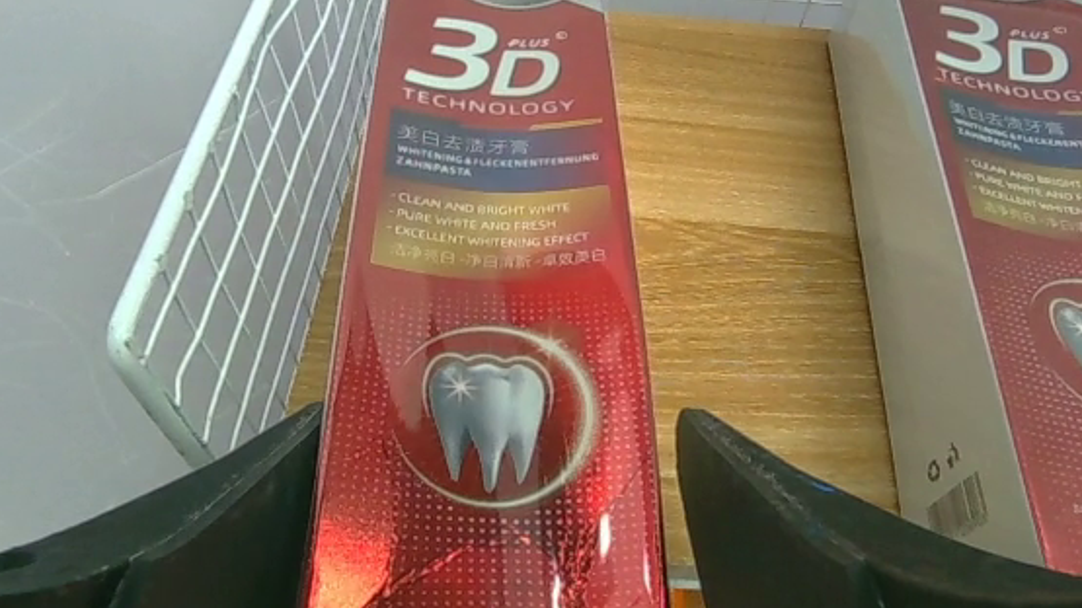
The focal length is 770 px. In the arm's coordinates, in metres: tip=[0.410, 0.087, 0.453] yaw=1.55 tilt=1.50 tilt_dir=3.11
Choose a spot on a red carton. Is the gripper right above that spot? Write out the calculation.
Red carton: at (484, 605)
Where the gripper would land: (507, 422)
Offset right in the picture ≈ -0.004 m
Offset up in the picture ≈ -0.041 m
Picture right, in the arm's axes = (cos(yaw), sin(yaw)) = (cos(1.55), sin(1.55)) = (0.021, 1.000)
Picture up, in the arm's axes = (-sin(yaw), cos(yaw)) = (-1.000, 0.021)
Move = offset right × picture right + offset up × picture up = -0.004 × (0.021, 1.000) + (-0.041) × (-1.000, 0.021) = (0.041, -0.005) m
New position = tip + move = (0.410, 0.087) + (0.041, -0.005) = (0.451, 0.082) m
Length of the move = √(0.041² + (-0.005)²) = 0.041 m
Lined up (within 0.02 m)? 0.041 ≥ 0.02, so no
